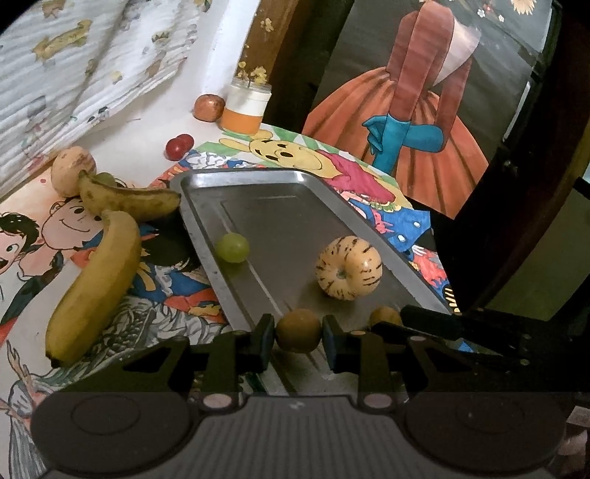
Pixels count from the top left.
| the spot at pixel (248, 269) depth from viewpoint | 0.222 meters. |
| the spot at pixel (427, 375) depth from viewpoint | 0.067 meters. |
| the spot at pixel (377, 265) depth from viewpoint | 0.202 meters. |
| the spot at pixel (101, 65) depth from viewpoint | 0.196 meters. |
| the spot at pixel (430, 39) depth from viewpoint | 0.525 meters. |
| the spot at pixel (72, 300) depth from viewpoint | 0.107 meters. |
